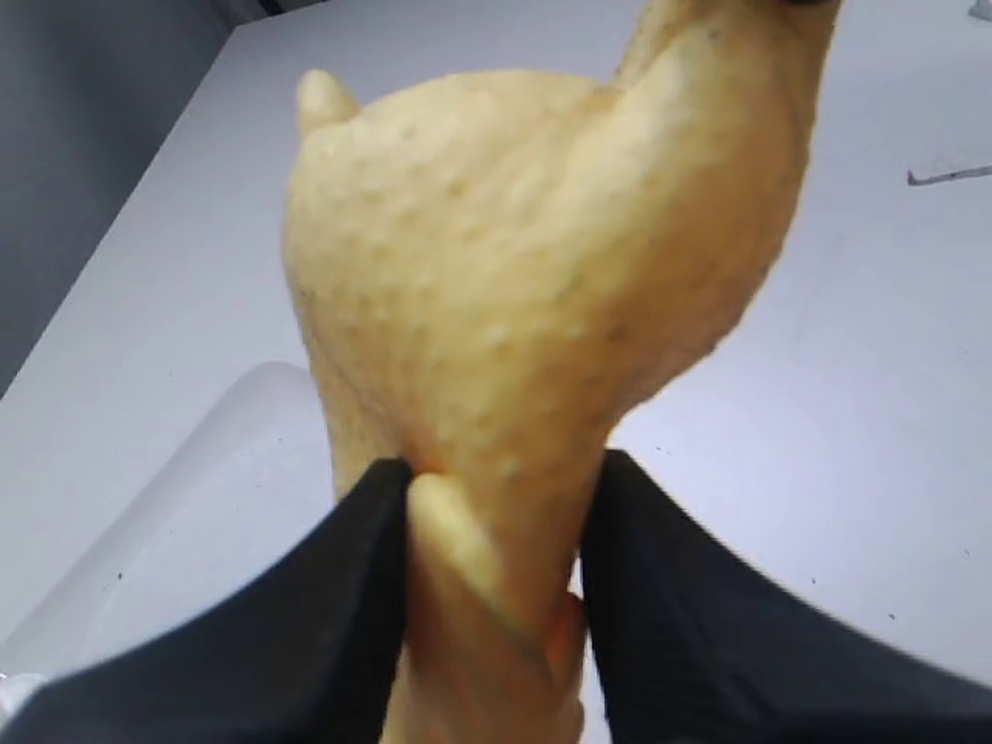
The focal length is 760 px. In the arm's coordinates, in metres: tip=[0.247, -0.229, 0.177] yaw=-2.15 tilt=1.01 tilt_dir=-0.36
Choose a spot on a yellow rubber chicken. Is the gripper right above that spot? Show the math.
Yellow rubber chicken: pixel (527, 310)
Going straight down, the gripper lands at: (503, 540)
Gap right in the picture: about 0.019 m
Gap up in the picture: about 0.007 m
Picture right, in the arm's axes = (cos(yaw), sin(yaw)) = (cos(-2.15), sin(-2.15)) = (-0.547, -0.837)
Picture up, in the arm's axes = (-sin(yaw), cos(yaw)) = (0.837, -0.547)
Move = gap right * picture right + gap up * picture up = 0.019 * (-0.547, -0.837) + 0.007 * (0.837, -0.547) = (-0.005, -0.020) m
Target = tip + move = (0.247, -0.229) + (-0.005, -0.020) = (0.242, -0.249) m
Length of the move = sqrt((-0.005)^2 + (-0.020)^2) = 0.021 m
Lined up (within 0.02 m)? 0.021 >= 0.02, so no
